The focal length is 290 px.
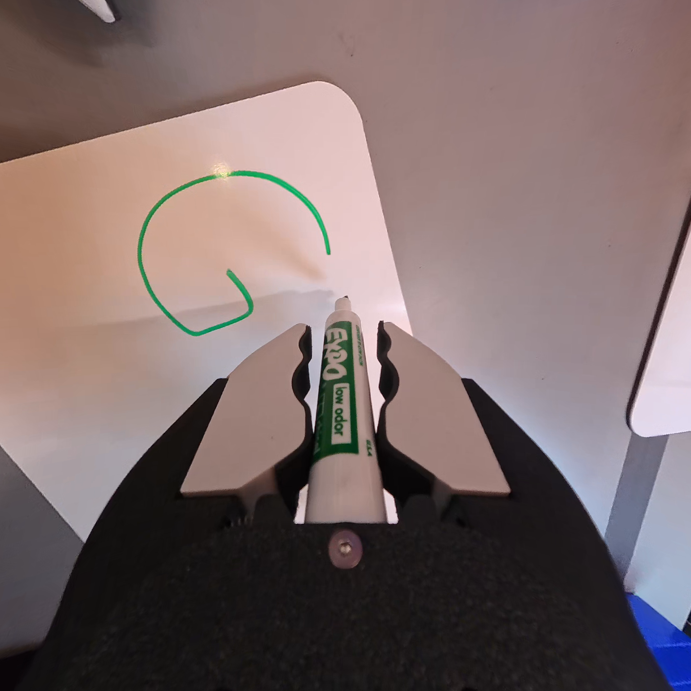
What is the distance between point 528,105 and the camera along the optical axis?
6.48 inches

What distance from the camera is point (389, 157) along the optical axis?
15.6 centimetres

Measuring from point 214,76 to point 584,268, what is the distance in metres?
0.246

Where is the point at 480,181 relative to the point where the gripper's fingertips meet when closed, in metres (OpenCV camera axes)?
(0.080, -0.088, 0.026)

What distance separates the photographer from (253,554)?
0.049 meters

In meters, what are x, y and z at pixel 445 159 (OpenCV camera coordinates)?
(0.056, -0.105, 0.163)

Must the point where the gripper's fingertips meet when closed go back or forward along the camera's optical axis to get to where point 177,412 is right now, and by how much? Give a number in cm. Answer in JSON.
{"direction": "forward", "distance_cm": 2.2}

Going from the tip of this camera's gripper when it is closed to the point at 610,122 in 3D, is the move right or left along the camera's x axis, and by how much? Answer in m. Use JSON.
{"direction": "right", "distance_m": 0.163}

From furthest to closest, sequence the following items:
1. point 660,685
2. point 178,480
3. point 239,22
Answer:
point 239,22 → point 178,480 → point 660,685

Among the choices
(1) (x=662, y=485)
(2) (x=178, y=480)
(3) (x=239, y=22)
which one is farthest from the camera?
(1) (x=662, y=485)

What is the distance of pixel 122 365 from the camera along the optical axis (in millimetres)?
153

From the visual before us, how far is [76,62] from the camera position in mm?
120

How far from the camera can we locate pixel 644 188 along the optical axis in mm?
195

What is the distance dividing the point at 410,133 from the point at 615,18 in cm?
13.6

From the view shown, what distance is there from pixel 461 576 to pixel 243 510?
0.146ft

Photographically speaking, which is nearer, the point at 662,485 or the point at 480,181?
the point at 480,181

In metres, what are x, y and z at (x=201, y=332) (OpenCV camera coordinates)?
(-0.078, -0.007, 0.158)

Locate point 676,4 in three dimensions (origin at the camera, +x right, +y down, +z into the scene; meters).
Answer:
(0.191, -0.197, 0.167)

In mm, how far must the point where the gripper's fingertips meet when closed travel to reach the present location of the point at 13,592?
254

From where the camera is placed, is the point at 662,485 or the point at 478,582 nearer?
the point at 478,582

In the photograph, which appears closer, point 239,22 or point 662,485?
point 239,22

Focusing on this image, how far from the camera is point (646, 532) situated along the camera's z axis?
0.308m

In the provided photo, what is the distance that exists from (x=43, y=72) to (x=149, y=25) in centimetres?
4.7

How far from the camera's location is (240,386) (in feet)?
0.297

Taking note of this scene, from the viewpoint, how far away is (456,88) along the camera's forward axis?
0.507 feet

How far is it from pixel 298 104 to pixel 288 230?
5.7 centimetres

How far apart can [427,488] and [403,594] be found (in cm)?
2.3
